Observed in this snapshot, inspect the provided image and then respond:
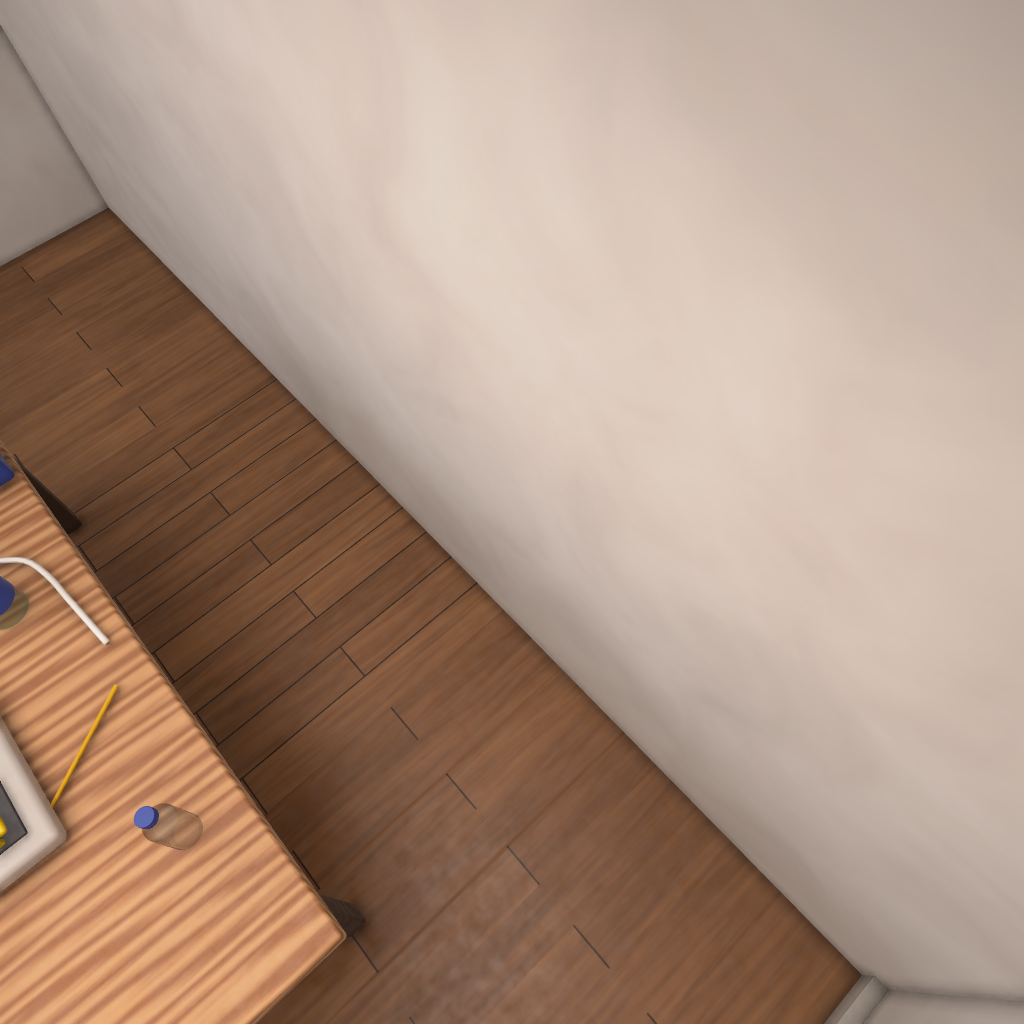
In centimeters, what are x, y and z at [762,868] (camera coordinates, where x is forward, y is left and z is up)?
(206.6, -65.4, -93.1)

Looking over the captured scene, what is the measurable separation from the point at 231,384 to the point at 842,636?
2.553 metres

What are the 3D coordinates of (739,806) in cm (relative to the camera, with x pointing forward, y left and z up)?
(188.4, -54.2, -70.1)

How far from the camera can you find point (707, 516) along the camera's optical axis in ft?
3.732

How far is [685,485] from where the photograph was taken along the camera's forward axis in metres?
1.131

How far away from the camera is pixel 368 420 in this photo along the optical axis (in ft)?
7.618

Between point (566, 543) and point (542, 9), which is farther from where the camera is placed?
point (566, 543)

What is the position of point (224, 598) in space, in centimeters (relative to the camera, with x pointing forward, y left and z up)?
(256.8, 93.3, -28.1)

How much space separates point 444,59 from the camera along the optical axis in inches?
37.03

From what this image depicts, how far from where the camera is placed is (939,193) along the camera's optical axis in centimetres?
57.9

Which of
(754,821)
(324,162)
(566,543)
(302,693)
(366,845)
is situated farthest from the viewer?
(302,693)

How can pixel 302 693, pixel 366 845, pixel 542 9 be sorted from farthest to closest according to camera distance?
1. pixel 302 693
2. pixel 366 845
3. pixel 542 9

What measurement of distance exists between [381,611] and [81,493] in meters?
1.204

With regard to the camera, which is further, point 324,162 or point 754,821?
point 754,821

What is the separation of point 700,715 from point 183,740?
3.517 ft

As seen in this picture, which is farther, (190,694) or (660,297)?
(190,694)

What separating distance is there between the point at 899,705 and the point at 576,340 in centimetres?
66.0

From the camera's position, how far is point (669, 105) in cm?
72.2

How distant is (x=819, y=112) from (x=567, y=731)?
6.366 ft

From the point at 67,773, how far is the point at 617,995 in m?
1.396

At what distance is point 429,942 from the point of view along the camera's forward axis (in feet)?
6.734

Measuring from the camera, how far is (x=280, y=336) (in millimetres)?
2523

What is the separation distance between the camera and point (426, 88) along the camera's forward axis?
39.69 inches
